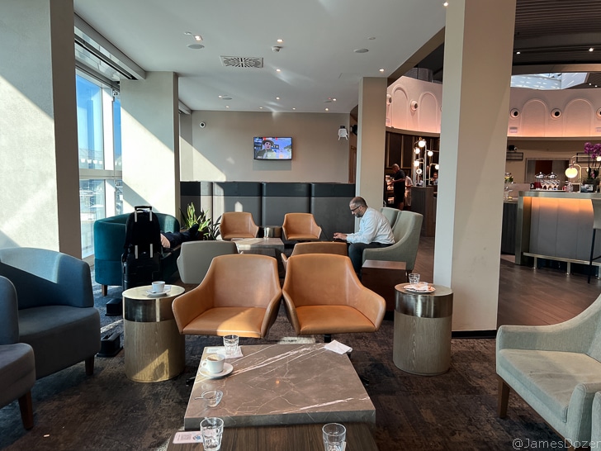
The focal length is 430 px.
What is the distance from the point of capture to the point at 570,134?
16266mm

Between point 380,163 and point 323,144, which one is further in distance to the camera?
point 323,144

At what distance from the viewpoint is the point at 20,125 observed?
12.1 ft

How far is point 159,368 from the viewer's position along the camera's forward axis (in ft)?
9.93

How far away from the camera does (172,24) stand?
17.7ft

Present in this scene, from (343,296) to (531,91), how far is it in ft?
53.7

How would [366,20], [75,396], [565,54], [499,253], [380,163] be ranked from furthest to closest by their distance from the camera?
[565,54] → [380,163] → [366,20] → [499,253] → [75,396]

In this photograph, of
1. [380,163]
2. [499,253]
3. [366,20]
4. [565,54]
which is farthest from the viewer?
[565,54]

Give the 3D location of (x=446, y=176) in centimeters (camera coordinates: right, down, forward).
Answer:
(134, -45, 392)

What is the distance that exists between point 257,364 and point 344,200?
651 cm

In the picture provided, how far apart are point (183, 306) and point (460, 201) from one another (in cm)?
250

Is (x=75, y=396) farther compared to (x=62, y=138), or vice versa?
(x=62, y=138)

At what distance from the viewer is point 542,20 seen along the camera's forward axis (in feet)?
31.4

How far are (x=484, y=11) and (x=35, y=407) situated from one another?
4521 mm

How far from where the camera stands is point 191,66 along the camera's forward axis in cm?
740

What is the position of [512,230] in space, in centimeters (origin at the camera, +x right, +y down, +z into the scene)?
(406, 9, 816)

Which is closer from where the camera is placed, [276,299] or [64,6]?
[276,299]

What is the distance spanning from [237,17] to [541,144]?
50.4 feet

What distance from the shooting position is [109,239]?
5.06m

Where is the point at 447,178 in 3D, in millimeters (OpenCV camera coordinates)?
(1348, -437, 3910)

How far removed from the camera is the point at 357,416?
6.15ft

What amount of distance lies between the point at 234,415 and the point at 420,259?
649cm

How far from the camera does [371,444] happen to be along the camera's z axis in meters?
1.68
